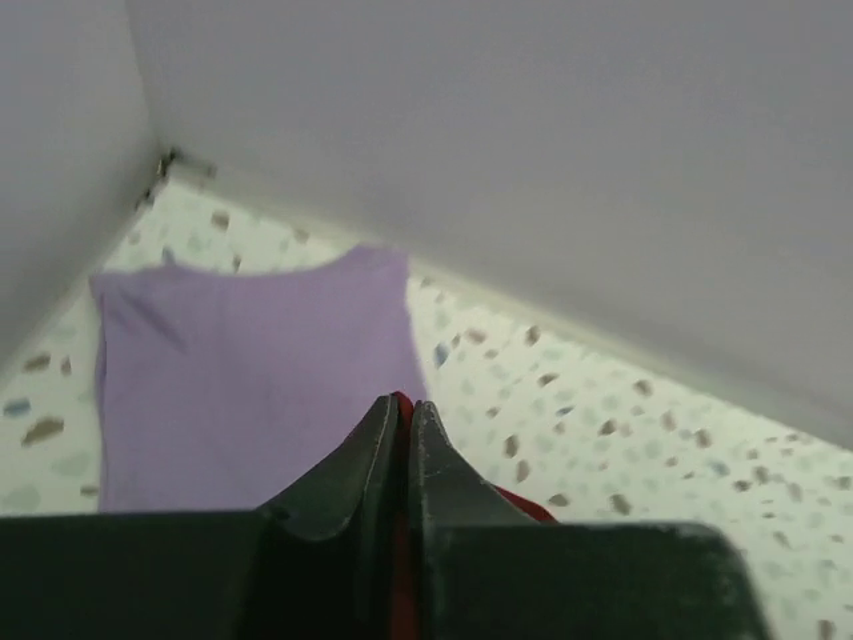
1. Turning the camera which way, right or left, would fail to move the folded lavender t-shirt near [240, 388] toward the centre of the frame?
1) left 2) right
2)
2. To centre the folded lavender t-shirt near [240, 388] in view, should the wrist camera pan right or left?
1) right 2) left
2)
